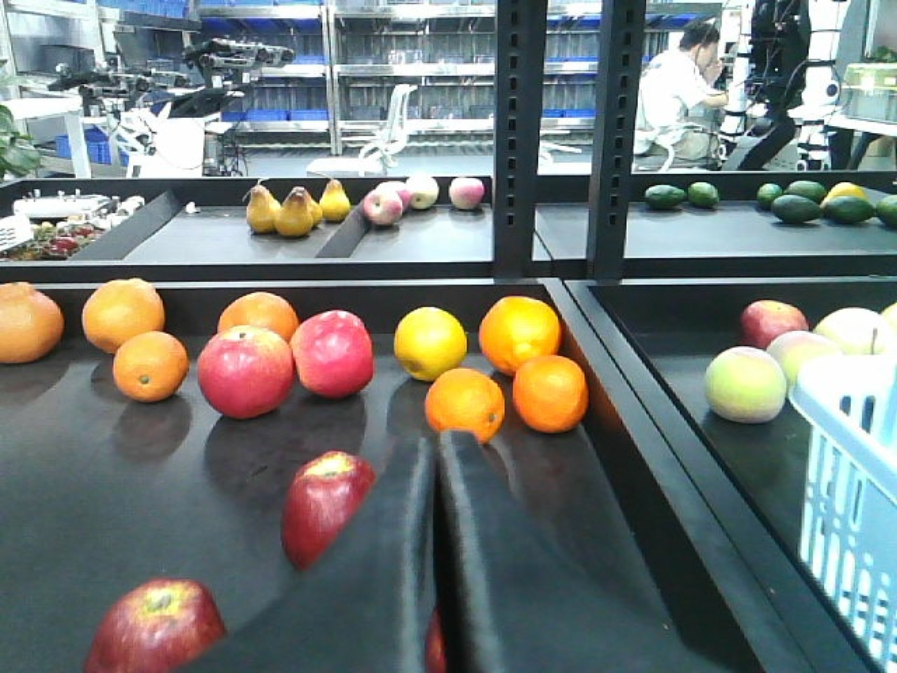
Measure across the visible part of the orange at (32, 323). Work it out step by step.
Real size ≈ 9.1 cm
Edge pixels: (32, 285), (32, 361)
Size in pixels = 361 − 285 = 76 px
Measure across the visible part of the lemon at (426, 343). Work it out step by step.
Real size ≈ 7.7 cm
Edge pixels: (400, 361), (458, 322)
Size in pixels = √((458 − 400)² + (361 − 322)²) = 70 px
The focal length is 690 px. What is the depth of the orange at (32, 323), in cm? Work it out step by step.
Distance = focal length × real size / size in pixels = 690 × 9.1 / 76 = 82.6 cm
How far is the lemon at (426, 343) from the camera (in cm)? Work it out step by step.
Distance = focal length × real size / size in pixels = 690 × 7.7 / 70 = 75.9 cm
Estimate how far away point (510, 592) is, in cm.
7.2
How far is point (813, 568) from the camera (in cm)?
45.7
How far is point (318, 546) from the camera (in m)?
0.451
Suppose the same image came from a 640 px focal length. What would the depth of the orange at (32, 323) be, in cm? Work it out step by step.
Distance = focal length × real size / size in pixels = 640 × 9.1 / 76 = 76.6 cm
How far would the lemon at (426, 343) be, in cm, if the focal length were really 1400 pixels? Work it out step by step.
Distance = focal length × real size / size in pixels = 1400 × 7.7 / 70 = 154.0 cm
